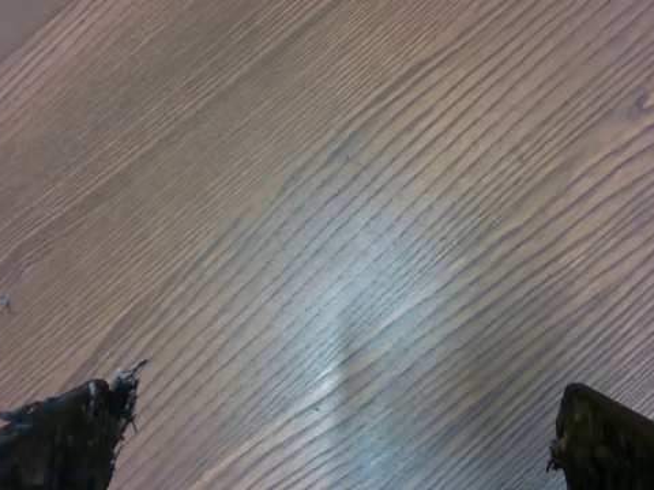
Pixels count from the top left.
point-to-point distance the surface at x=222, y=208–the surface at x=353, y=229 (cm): 9.5
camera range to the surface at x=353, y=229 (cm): 29.2
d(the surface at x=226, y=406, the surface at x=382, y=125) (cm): 21.3
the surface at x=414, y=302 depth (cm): 27.5
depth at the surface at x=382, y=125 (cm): 30.2
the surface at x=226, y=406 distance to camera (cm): 28.7
